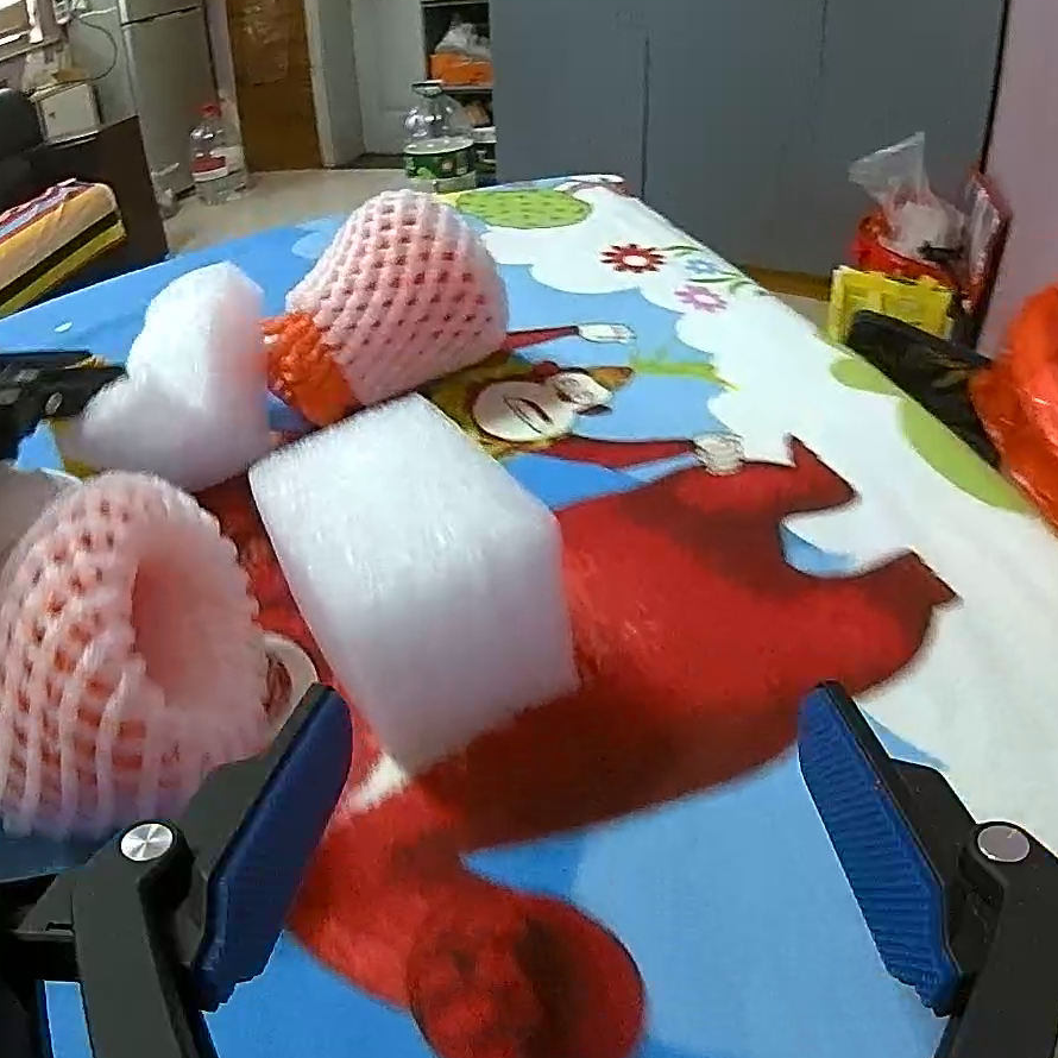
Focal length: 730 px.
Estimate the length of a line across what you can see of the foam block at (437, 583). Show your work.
Physical size ≈ 8.2 cm
Opposite edges: (353, 419), (507, 719)
Apparent size = √((507 - 353)² + (719 - 419)²) = 337 px
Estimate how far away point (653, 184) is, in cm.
169.3
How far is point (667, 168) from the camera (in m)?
1.652
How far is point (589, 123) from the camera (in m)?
1.633
